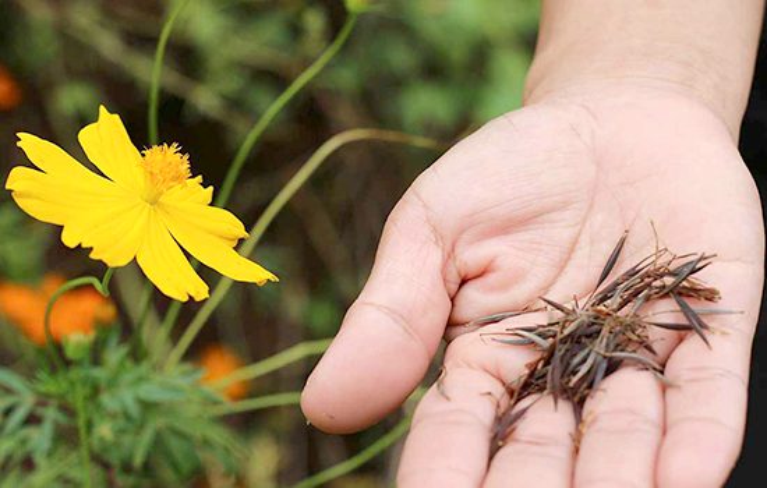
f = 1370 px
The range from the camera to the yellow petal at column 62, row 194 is 0.283 meters.
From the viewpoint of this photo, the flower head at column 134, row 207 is 0.298 meters away.
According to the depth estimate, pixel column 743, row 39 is 0.380 meters from the camera.
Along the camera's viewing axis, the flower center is 0.303 meters out.
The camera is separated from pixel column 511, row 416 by 0.285 meters.
